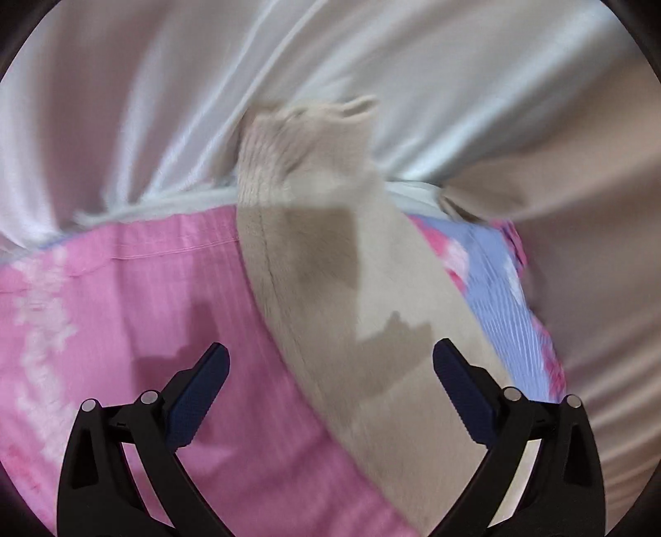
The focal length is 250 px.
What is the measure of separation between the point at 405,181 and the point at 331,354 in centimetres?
15.2

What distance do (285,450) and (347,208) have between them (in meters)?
0.138

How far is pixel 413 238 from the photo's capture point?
0.160 metres

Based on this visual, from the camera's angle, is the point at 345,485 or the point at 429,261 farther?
the point at 429,261

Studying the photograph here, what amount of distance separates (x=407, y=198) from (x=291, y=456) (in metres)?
0.184

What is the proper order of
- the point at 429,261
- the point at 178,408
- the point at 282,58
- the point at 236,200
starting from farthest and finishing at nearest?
the point at 429,261 → the point at 236,200 → the point at 282,58 → the point at 178,408

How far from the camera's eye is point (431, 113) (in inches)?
6.25

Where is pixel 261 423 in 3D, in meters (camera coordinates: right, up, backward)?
(-0.031, -0.072, -0.098)

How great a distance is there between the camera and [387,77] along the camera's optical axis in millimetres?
117

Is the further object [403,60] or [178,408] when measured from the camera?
[403,60]

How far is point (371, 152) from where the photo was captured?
173 mm

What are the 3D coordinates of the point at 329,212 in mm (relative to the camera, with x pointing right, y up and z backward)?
(0, 33, -145)

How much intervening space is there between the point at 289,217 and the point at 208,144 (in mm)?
64

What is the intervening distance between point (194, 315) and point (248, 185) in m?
0.076

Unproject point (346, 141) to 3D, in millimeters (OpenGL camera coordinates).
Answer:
(11, 82, -149)

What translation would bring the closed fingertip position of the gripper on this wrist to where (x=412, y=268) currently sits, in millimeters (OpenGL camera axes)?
(53, 35, -22)

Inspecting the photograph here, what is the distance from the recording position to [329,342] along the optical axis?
12.1cm

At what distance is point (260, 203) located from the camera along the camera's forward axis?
134 millimetres

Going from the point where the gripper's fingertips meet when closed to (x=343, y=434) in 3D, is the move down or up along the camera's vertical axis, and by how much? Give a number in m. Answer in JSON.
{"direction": "down", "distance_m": 0.048}

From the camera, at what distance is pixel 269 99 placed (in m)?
0.105

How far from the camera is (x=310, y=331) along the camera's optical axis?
0.120 meters

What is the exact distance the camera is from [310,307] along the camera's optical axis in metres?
0.124

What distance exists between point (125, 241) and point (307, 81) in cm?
12.6

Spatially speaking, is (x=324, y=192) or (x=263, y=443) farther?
(x=324, y=192)

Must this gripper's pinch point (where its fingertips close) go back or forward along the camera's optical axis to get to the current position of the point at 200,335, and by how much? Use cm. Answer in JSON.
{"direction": "back", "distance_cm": 2.7}

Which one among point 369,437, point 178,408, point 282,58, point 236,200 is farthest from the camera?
point 236,200

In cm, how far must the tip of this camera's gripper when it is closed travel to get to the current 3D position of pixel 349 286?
2.7
